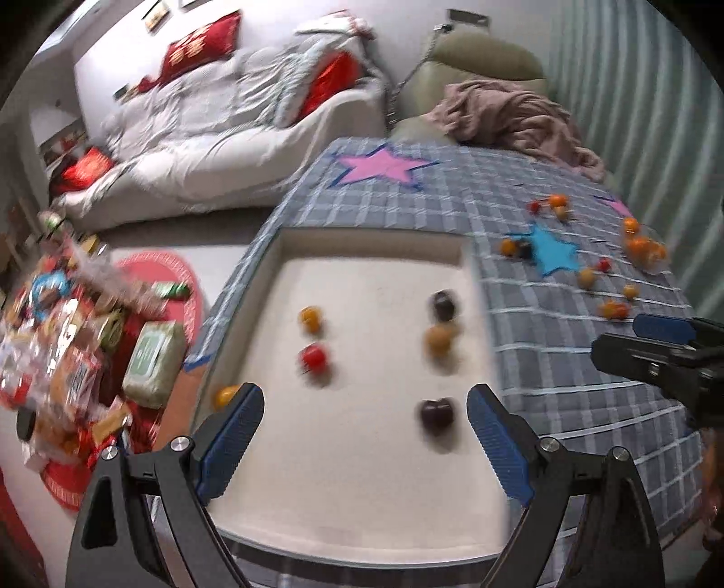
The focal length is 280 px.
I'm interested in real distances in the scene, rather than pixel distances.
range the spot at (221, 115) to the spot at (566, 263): 183.7 cm.
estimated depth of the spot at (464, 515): 14.1 cm.
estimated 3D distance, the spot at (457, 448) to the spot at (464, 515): 5.1 cm.
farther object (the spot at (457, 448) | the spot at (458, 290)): The spot at (458, 290).
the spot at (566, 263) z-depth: 29.7 cm.
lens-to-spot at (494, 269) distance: 28.9 cm.
